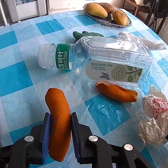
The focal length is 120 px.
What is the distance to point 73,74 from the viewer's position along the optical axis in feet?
0.619

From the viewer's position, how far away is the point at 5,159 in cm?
5.3

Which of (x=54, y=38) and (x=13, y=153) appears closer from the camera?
(x=13, y=153)

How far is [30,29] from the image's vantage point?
23.3 centimetres

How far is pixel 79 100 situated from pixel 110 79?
0.052 m

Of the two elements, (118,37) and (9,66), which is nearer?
(9,66)

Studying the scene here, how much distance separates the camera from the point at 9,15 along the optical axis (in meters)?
0.801

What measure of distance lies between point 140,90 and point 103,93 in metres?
0.080

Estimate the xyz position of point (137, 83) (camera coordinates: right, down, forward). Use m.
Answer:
(0.080, -0.001, 0.159)

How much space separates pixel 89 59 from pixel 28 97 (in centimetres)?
9.8

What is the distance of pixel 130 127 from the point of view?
158mm

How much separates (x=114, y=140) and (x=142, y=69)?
0.330 ft

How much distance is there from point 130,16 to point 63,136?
451 mm

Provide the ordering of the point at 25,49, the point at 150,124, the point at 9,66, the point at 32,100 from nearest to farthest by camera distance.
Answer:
the point at 150,124
the point at 32,100
the point at 9,66
the point at 25,49

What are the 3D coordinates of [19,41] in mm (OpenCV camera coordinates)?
(-129, -90, 206)

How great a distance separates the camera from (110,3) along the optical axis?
1.149 m

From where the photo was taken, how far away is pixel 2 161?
52 mm

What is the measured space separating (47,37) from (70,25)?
72mm

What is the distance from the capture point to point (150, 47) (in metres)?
0.257

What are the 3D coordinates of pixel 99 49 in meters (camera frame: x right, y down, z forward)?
(0.020, -0.041, 0.139)

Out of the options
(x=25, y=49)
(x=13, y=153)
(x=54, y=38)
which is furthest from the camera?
(x=54, y=38)

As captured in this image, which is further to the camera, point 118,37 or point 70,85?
point 118,37

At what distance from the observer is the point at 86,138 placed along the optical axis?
84 millimetres
